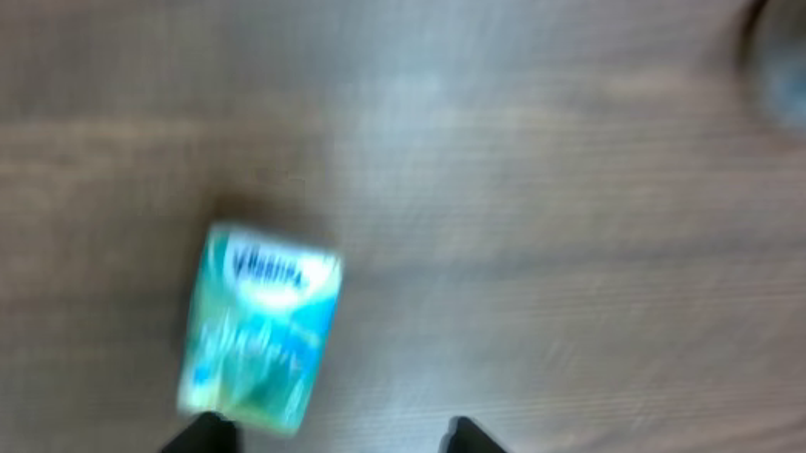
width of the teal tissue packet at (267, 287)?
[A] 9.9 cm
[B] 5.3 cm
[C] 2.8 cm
[B]

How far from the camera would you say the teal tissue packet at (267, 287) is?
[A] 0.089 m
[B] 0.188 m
[B]

